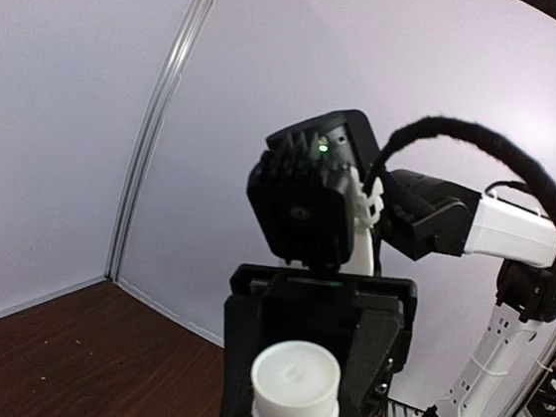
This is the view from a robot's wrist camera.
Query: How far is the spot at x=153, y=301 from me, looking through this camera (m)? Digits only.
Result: 0.758
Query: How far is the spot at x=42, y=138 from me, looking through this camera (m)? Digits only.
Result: 0.468
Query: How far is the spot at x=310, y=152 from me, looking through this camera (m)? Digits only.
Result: 0.114
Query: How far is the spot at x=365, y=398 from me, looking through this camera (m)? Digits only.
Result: 0.121
